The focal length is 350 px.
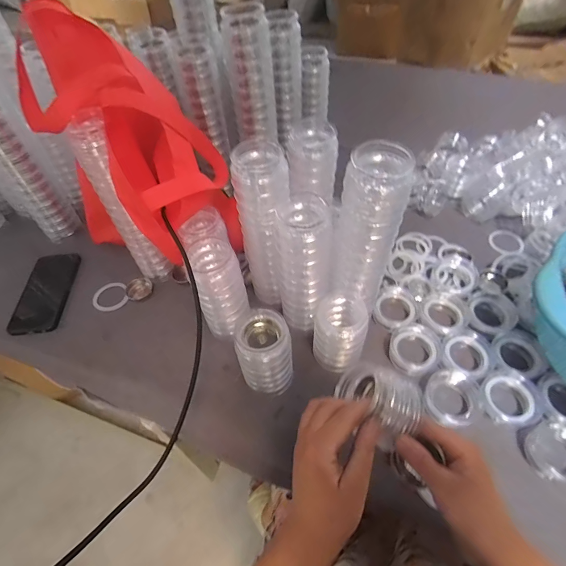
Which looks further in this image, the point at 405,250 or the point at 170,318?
the point at 405,250

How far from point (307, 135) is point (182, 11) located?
0.33m

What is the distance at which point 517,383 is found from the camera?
1.515ft

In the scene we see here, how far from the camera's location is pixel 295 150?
0.46 m

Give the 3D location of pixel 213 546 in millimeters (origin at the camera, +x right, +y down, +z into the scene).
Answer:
(-189, 713, 952)

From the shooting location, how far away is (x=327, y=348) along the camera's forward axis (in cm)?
47.9

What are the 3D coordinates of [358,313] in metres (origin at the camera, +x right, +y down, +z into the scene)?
(0.098, 0.040, 0.458)

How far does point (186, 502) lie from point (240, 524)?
0.17 metres

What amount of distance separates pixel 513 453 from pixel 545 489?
45mm

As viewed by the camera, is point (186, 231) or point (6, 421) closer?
point (186, 231)

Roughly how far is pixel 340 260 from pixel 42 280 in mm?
767

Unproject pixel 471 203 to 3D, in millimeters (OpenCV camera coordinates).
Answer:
(360, -151, 672)

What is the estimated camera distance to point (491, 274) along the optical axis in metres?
0.57

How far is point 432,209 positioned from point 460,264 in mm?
152

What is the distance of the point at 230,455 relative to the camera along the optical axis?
470 millimetres

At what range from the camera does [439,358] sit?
1.620 ft

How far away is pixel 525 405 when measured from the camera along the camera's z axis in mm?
459

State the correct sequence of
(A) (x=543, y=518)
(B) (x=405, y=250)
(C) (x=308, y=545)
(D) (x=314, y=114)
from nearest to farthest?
1. (C) (x=308, y=545)
2. (A) (x=543, y=518)
3. (B) (x=405, y=250)
4. (D) (x=314, y=114)

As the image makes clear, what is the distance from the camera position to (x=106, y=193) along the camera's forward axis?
1.600 feet

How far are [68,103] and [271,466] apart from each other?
19.54 inches

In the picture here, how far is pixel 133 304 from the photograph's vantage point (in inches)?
23.30

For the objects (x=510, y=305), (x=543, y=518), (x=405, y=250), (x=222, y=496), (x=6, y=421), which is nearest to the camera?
(x=543, y=518)

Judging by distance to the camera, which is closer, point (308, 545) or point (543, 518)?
point (308, 545)
